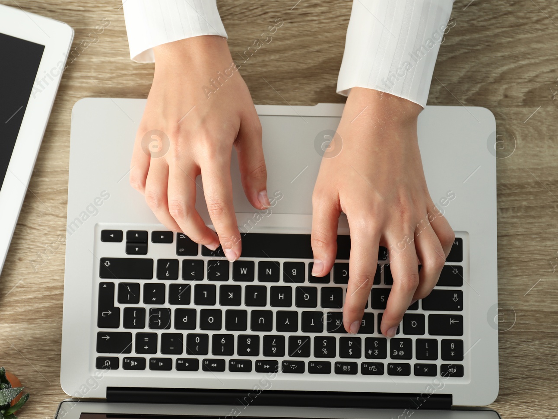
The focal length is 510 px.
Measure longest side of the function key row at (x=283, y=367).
274 mm.
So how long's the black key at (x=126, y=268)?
40 mm.
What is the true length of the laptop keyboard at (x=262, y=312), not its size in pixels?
279 mm.
